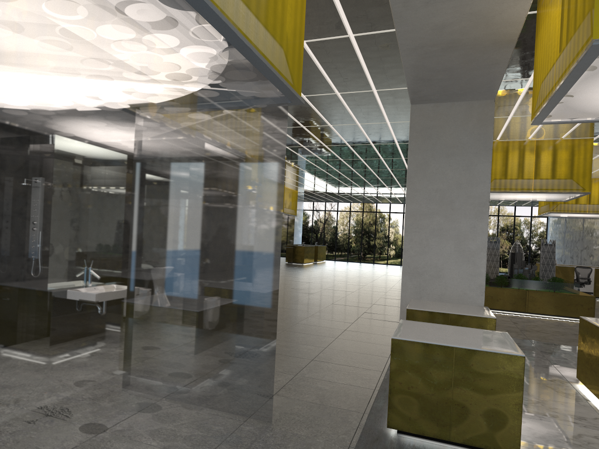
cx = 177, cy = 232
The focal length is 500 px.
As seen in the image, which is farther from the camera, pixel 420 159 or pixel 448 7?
pixel 420 159

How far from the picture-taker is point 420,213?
36.5ft

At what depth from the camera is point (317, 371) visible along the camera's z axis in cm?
841

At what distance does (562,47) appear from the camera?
569 cm

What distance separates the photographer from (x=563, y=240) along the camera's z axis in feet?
119

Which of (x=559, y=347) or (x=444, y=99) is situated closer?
(x=444, y=99)

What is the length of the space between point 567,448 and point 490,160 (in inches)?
260

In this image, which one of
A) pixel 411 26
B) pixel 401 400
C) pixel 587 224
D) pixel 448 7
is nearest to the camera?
pixel 401 400

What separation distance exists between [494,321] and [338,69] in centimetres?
590

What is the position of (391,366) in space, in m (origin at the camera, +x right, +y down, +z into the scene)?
(2.45, 1.55, 5.77)

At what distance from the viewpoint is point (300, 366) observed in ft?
28.4

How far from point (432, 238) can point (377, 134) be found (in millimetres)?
7188

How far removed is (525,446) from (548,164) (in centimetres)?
1439

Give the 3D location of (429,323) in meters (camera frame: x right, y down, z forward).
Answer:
(3.47, 1.26, 6.89)

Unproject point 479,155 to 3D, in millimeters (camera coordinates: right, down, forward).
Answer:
(6420, -1623, 10611)

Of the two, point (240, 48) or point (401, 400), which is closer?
point (240, 48)

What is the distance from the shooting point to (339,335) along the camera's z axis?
1169cm

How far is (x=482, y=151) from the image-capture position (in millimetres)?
10592

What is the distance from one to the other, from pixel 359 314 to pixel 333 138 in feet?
22.0

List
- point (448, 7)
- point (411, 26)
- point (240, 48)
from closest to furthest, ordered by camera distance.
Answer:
point (240, 48) → point (448, 7) → point (411, 26)

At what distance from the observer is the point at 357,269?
37.4m

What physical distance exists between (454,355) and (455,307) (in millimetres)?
3871

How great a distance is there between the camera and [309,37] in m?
9.09
